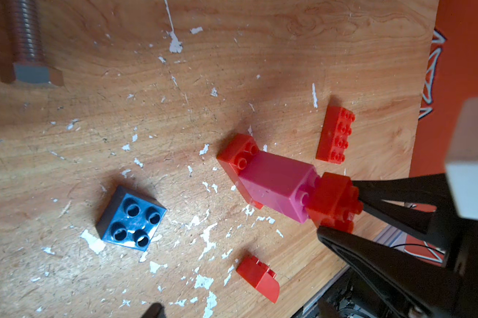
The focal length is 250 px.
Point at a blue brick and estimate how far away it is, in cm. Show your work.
Pixel: (133, 214)
Edge pixels: (106, 208), (155, 233)
Span in the image = √((155 - 106)² + (233 - 208)²) = 55 px
Real span ≈ 3.5 cm
Distance from the camera = focal length × real span / span in the image = 250 × 3.5 / 55 = 15.9 cm
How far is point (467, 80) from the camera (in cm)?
51.6
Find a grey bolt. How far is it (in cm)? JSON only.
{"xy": [30, 69], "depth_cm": 11.3}
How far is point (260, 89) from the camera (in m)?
0.232
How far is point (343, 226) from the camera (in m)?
0.180
